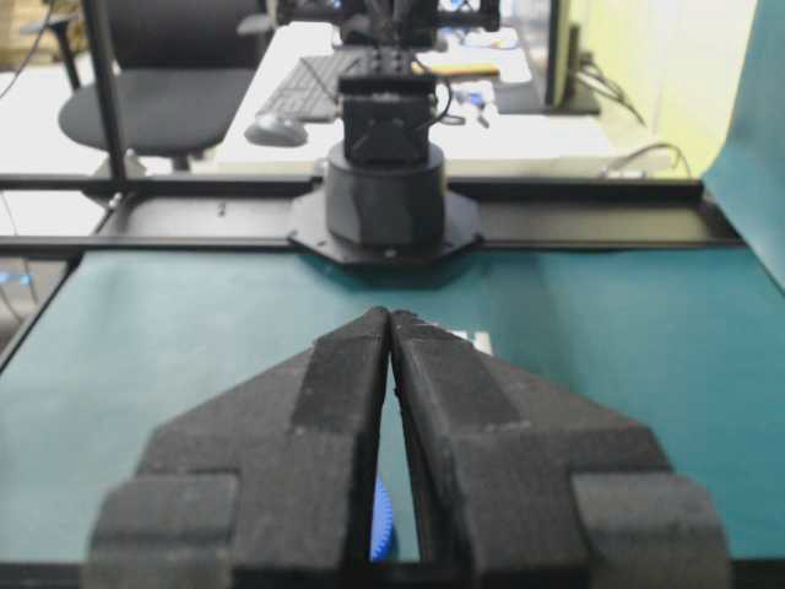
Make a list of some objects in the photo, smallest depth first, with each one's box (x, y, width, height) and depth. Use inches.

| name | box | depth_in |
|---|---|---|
| white desk | [211, 23, 460, 154] | 41.5 |
| computer mouse | [245, 112, 63, 35] | 41.9 |
| black keyboard | [259, 49, 103, 74] | 49.2 |
| black office chair | [59, 0, 212, 171] | 85.5 |

